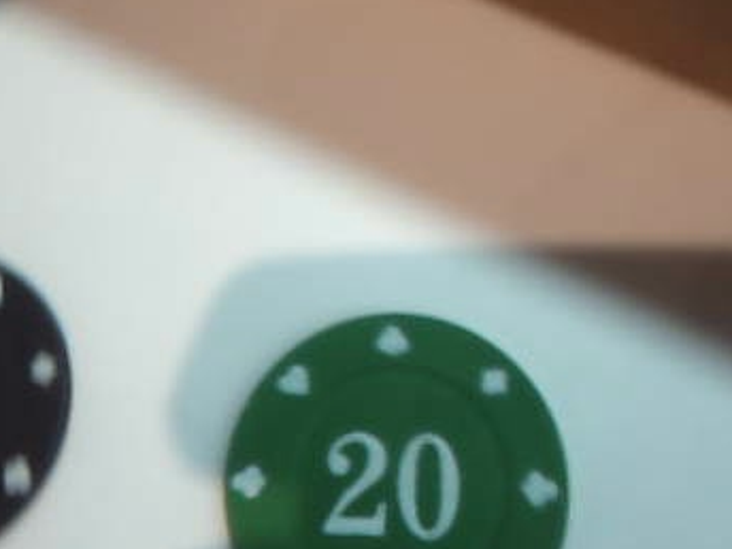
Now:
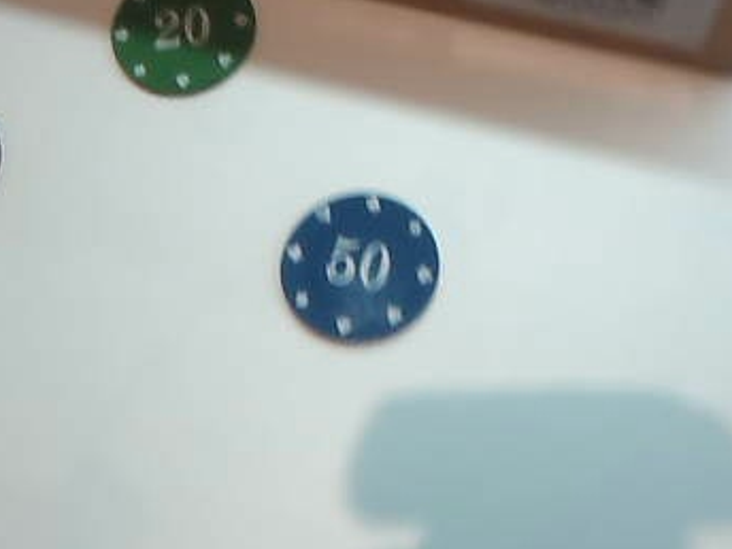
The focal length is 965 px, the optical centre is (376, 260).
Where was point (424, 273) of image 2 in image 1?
out of view
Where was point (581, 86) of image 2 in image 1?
out of view
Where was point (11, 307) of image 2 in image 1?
out of view
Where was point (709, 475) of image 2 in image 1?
out of view
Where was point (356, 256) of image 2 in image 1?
out of view
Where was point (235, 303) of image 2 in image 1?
out of view
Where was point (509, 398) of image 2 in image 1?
out of view
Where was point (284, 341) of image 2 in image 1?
out of view
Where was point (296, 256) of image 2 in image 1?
out of view
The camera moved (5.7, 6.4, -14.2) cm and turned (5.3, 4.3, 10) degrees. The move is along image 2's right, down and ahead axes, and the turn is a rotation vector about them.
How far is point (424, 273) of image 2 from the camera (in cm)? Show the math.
Match in image 1: out of view, so can't triangulate
Estimated depth ≈ 23.1 cm
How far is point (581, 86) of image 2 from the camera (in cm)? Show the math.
Match in image 1: out of view, so can't triangulate
Estimated depth ≈ 24.3 cm
